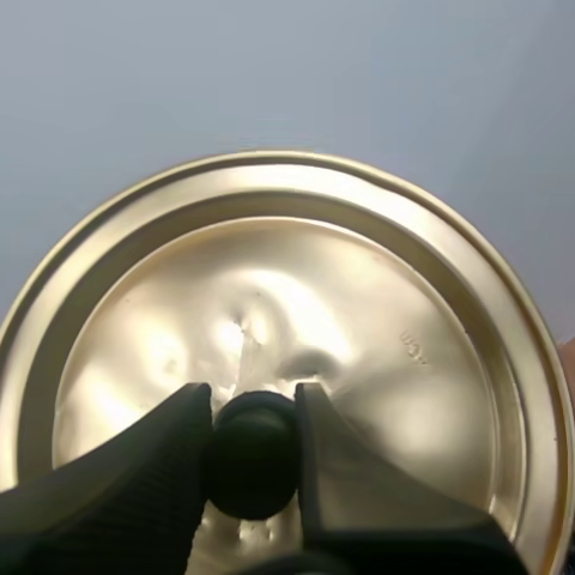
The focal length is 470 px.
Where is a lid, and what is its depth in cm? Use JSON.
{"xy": [250, 270], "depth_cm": 14.7}
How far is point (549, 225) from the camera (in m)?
0.483
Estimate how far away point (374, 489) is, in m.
0.067
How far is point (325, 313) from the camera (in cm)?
14.5
